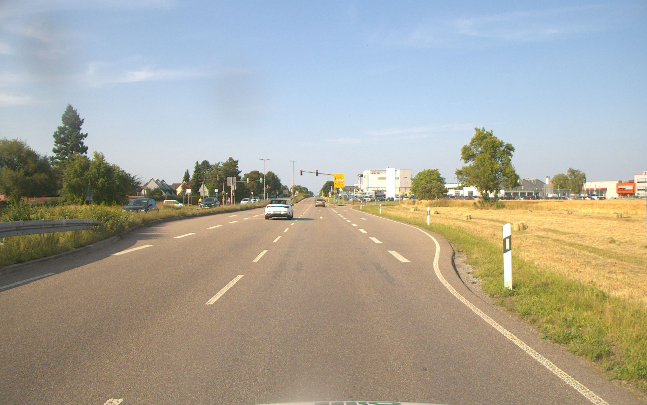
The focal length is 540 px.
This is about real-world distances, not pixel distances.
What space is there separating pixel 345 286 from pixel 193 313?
10.1ft

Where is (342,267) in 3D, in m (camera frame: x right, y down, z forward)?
(0.31, 1.47, 12.21)

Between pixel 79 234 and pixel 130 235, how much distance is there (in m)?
6.26

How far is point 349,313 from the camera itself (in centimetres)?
729

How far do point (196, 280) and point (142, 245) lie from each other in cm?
719

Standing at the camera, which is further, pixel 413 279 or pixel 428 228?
pixel 428 228

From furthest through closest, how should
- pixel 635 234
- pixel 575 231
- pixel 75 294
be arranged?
pixel 575 231 → pixel 635 234 → pixel 75 294

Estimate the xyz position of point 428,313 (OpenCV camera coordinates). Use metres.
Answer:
(1.34, 1.47, 7.34)

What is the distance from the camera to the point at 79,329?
242 inches

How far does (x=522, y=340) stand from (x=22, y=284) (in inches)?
316

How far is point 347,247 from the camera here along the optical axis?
17.4 meters

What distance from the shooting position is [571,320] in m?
6.92

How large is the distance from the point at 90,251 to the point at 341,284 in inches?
308

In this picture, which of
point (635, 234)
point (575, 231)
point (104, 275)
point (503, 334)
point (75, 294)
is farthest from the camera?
point (575, 231)

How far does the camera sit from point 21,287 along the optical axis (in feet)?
29.4

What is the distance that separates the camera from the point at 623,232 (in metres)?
25.9

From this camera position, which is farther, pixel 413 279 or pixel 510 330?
pixel 413 279

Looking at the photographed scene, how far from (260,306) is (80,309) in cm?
238

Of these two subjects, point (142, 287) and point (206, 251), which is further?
point (206, 251)

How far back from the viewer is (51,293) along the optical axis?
8421 millimetres

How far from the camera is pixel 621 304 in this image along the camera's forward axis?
847 centimetres

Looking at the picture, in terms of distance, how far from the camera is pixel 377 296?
872 cm

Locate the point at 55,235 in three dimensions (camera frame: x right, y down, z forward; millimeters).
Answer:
(-6500, 820, 12921)
